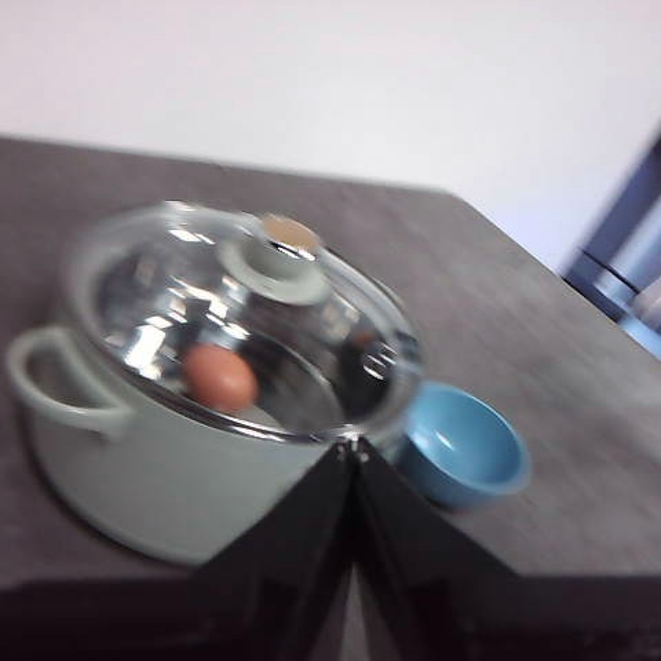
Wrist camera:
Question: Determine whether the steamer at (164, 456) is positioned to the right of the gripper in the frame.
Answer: No

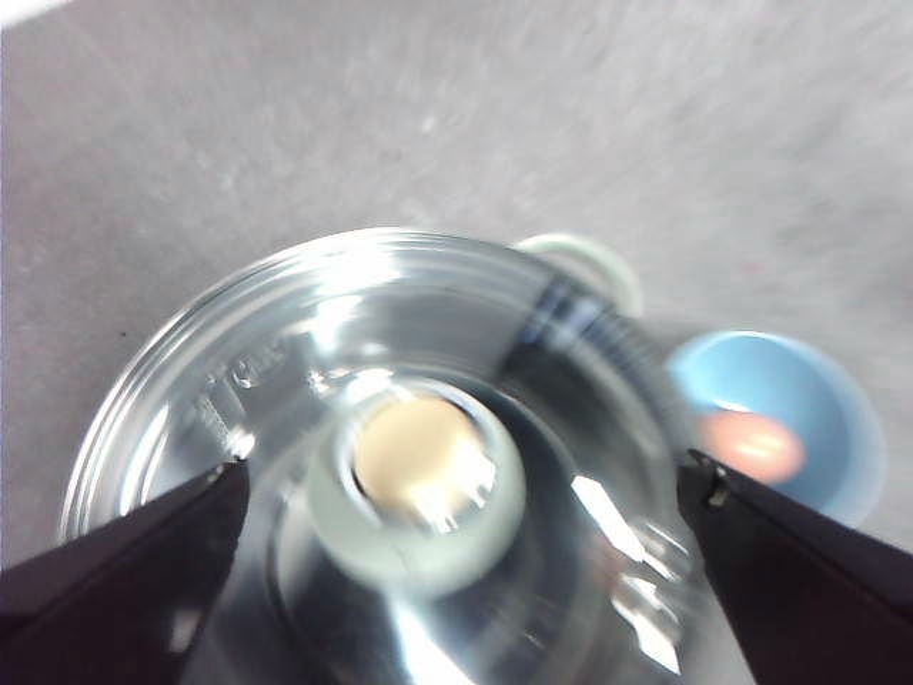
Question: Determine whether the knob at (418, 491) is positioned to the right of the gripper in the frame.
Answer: No

